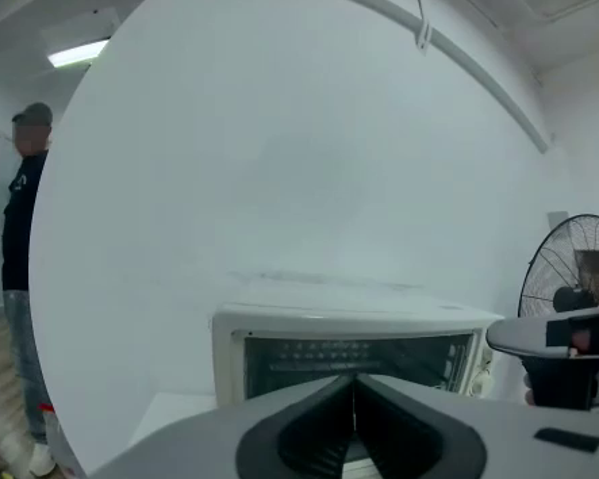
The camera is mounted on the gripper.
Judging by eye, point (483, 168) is 60 centimeters from the camera.
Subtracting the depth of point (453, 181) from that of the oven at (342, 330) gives -38 centimeters.
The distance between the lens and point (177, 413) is 30 centimeters.
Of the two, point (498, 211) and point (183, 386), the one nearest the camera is point (183, 386).
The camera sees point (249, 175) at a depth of 45 centimeters.
